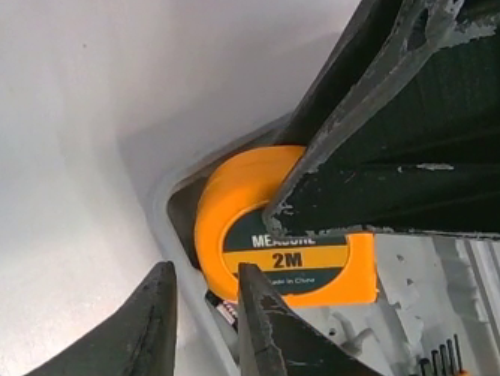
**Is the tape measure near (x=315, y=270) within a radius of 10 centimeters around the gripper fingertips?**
yes

